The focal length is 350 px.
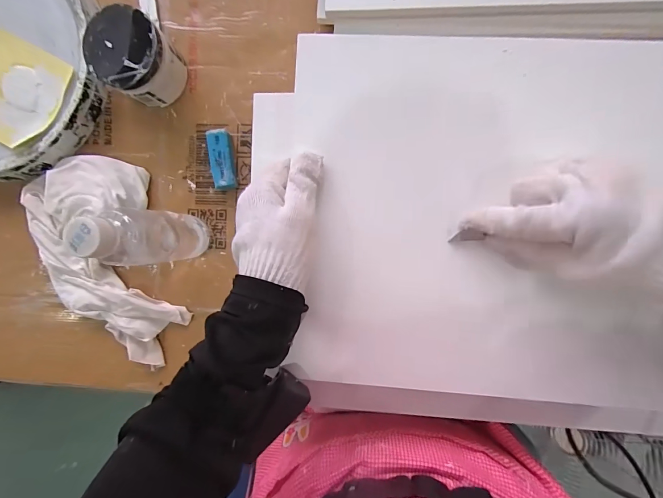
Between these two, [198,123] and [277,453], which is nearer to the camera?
[277,453]

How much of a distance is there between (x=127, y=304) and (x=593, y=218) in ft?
1.514

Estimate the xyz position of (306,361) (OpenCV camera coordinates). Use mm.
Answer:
(-22, 96, 302)

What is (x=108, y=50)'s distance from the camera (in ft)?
1.169

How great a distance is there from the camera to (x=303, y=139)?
290 millimetres

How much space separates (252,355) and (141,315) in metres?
0.260

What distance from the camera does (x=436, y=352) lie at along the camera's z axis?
303 mm

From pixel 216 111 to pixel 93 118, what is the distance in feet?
0.499

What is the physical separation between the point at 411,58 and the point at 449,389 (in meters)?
0.274

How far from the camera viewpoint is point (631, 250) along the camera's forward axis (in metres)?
0.222

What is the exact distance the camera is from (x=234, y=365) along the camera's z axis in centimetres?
23.8

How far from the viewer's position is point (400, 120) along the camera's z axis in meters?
0.293

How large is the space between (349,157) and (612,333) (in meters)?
0.258

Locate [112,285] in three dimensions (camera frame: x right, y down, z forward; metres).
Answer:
(-0.273, 0.045, 0.430)

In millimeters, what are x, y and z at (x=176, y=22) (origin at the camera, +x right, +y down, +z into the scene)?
(-188, -274, 420)

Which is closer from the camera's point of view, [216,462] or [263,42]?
[216,462]

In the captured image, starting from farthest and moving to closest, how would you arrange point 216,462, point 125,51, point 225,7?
1. point 225,7
2. point 125,51
3. point 216,462

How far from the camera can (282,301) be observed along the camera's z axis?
0.819 feet

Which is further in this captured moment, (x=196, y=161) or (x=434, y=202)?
(x=196, y=161)

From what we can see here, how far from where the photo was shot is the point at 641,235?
0.219 metres

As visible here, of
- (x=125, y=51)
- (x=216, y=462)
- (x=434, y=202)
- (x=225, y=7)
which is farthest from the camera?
(x=225, y=7)

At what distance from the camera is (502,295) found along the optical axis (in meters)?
0.291

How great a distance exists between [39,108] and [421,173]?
45.4 cm
